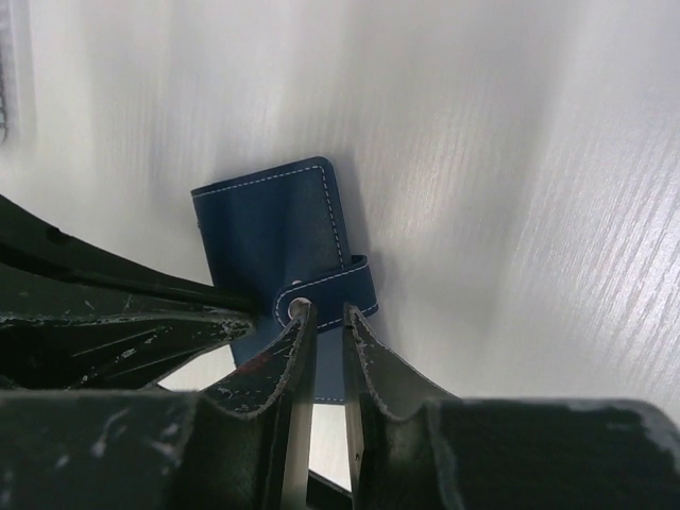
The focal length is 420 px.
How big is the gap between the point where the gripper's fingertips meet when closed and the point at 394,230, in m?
0.04

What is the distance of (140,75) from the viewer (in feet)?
0.69

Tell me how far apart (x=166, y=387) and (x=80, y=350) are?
0.11 m

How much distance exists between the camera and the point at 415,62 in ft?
0.49

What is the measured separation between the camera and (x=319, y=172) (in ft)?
0.54

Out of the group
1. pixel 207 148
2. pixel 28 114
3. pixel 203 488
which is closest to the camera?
pixel 203 488

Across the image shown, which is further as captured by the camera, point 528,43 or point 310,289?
point 310,289

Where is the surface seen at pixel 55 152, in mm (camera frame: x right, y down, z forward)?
(-176, -66, 255)

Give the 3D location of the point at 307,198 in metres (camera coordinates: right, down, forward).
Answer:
(-0.013, -0.024, 0.168)

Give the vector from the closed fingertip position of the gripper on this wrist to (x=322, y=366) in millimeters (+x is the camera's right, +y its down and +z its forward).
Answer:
(-4, 25, 26)

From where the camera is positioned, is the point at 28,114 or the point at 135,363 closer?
the point at 135,363

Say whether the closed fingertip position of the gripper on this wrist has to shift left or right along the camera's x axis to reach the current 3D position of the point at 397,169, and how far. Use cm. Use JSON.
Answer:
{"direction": "right", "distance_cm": 2.6}

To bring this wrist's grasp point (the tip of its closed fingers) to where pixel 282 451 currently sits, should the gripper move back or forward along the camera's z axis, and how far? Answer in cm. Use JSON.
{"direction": "back", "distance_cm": 9.2}

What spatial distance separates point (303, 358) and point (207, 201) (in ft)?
0.38

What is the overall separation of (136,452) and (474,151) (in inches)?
5.60

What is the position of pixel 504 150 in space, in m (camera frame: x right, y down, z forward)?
(0.056, -0.037, 0.142)

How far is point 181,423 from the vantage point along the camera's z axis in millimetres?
32

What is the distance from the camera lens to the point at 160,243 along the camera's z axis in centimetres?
23.0

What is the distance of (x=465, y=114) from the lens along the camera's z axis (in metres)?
0.14

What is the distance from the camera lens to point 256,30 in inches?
6.89

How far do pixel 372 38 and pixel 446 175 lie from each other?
0.191ft

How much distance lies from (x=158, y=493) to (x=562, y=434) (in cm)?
3.0

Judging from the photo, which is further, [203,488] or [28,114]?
[28,114]

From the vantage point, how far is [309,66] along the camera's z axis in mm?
168

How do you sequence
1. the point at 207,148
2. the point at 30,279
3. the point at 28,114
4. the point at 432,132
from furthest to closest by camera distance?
the point at 28,114 → the point at 207,148 → the point at 432,132 → the point at 30,279

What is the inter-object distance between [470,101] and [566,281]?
0.231 ft

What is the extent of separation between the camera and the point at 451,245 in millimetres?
158
